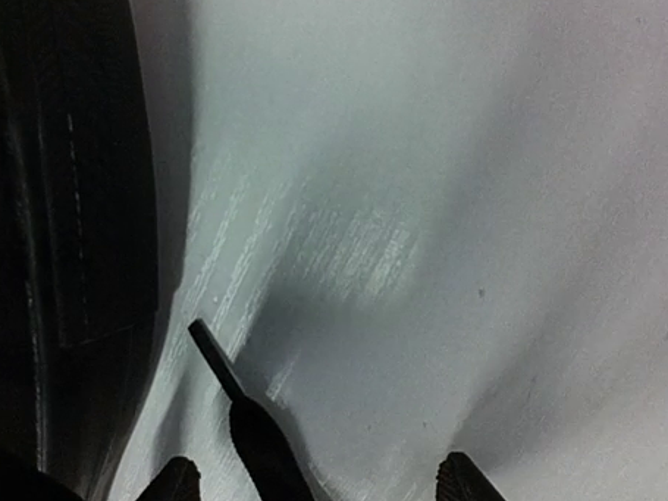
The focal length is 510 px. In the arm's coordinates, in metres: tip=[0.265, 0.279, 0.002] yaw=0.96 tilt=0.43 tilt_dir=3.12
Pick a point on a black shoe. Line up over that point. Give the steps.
Black shoe: at (9, 235)
Spot straight below the gripper: (336, 461)
Offset right in the picture ≈ -0.043 m
Offset up in the picture ≈ 0.051 m
Picture right, in the arm's axes = (cos(yaw), sin(yaw)) = (cos(0.96), sin(0.96)) = (0.574, 0.819)
Picture up, in the arm's axes = (-sin(yaw), cos(yaw)) = (-0.819, 0.574)
Move = offset right × picture right + offset up × picture up = -0.043 × (0.574, 0.819) + 0.051 × (-0.819, 0.574) = (-0.066, -0.006) m
Target = tip + move = (0.265, 0.279) + (-0.066, -0.006) = (0.199, 0.273) m
Distance to move = √((-0.066)² + (-0.006)²) = 0.066 m
Lined up to begin with (within 0.02 m)? 0.066 ≥ 0.02, so no
